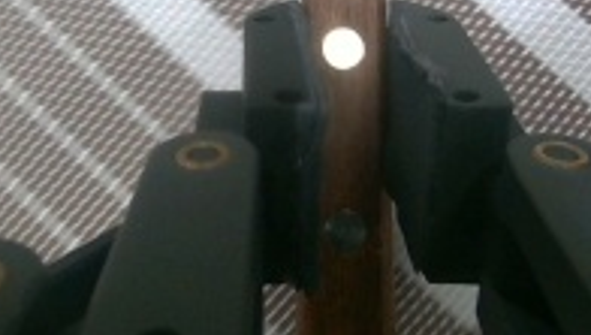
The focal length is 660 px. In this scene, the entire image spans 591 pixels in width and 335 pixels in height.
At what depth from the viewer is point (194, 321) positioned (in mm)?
57

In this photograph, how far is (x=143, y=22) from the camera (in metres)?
0.122

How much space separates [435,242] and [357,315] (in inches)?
0.75

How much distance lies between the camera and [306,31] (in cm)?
9.9

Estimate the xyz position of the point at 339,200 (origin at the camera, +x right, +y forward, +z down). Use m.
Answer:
(0.007, 0.101, 0.005)

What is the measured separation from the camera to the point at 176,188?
2.89 inches

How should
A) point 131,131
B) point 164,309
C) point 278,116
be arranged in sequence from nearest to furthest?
1. point 164,309
2. point 278,116
3. point 131,131

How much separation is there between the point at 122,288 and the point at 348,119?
0.168ft

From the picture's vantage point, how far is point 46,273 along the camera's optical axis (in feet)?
0.223

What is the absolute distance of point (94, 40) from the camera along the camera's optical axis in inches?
4.79

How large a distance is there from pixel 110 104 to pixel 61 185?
0.017 meters

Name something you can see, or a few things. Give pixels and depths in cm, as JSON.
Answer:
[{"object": "wooden-handled utensil", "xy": [345, 212], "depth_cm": 10.0}]

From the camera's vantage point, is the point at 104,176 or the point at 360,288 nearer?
the point at 360,288

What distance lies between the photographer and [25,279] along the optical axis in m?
0.065

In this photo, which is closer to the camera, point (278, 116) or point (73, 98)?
point (278, 116)

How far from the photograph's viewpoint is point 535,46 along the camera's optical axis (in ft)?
0.393

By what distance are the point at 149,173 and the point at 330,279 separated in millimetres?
36

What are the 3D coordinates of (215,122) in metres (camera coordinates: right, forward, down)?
(-0.011, 0.092, -0.006)
